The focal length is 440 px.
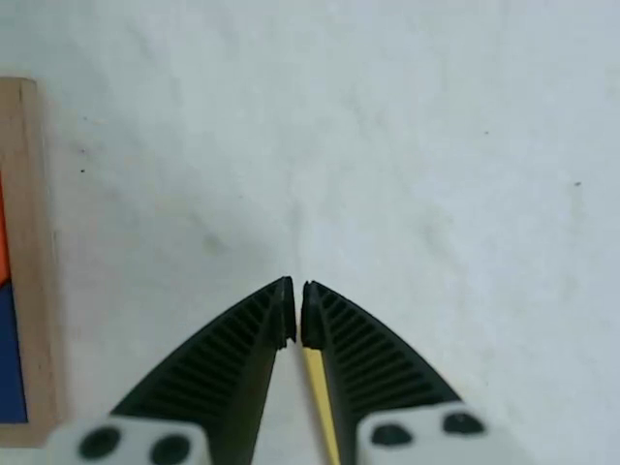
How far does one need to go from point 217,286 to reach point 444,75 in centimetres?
10.0

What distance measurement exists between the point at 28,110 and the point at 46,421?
10.6 centimetres

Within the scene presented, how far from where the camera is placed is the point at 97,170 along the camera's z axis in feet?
0.464

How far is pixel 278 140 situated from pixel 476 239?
73mm

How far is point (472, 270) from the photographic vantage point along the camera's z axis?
147 millimetres

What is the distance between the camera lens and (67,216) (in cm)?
14.4

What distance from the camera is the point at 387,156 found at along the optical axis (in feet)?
0.462

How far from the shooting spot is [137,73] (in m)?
0.137

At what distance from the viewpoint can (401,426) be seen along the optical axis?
0.247 ft

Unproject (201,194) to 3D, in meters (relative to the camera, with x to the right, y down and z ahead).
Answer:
(-0.039, -0.013, 0.143)

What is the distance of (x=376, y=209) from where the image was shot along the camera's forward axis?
0.144 meters

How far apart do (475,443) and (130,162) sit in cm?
12.5

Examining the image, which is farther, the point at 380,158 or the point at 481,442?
the point at 380,158

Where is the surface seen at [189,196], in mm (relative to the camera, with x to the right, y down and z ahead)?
(-43, -12, 143)

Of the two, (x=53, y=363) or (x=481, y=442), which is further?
(x=53, y=363)

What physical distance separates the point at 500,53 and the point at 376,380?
4.22 inches

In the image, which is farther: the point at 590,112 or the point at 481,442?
the point at 590,112

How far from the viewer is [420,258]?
0.480ft

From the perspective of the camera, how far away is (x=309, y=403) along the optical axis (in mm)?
154

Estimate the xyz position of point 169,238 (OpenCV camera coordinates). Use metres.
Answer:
(-0.051, 0.002, 0.145)
